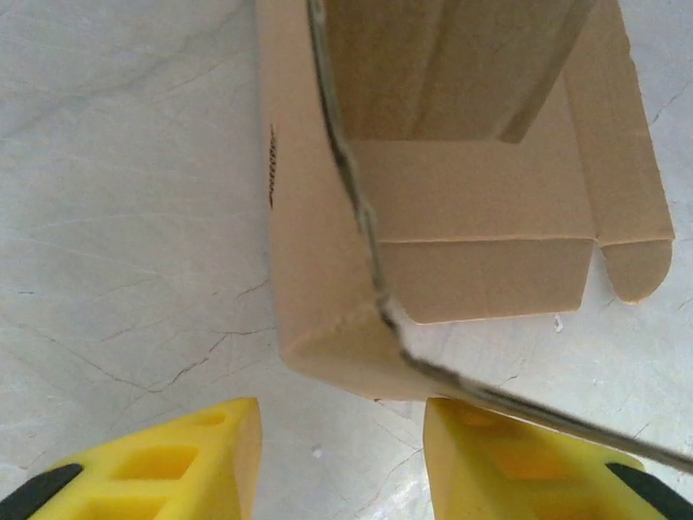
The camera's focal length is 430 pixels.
<question>Please report the distance between the lens and the spot at pixel (549, 433).</question>
<answer>around 7.2 centimetres</answer>
<question>Compute the depth of the spot at pixel (557, 441) in camera coordinates.</question>
<answer>around 7.0 centimetres</answer>
<question>the depth at the spot at pixel (511, 176)?</question>
<answer>around 21.8 centimetres</answer>
<question>Depth estimate for the spot at pixel (190, 159), please.</question>
<answer>around 18.5 centimetres</answer>
<question>Can you tell if the spot at pixel (292, 499) is closer to the camera than the spot at pixel (478, 306)?</question>
<answer>yes</answer>
<question>Give the depth of the spot at pixel (520, 425) relative to the camera.</question>
<answer>around 7.6 centimetres</answer>
